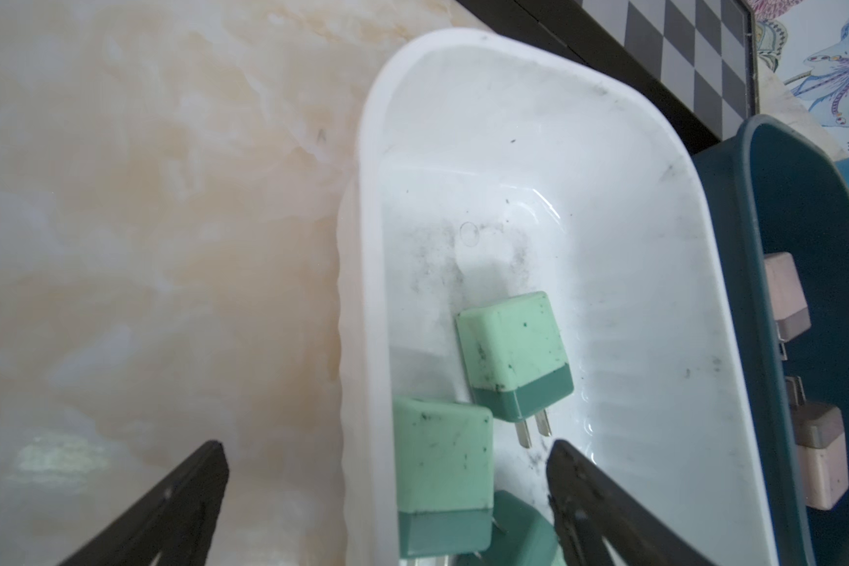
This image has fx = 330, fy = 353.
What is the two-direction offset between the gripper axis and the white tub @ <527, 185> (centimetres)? Right: 7.8 centimetres; up: 4.7 centimetres.
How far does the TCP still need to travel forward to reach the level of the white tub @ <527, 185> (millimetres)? ~124 millimetres.
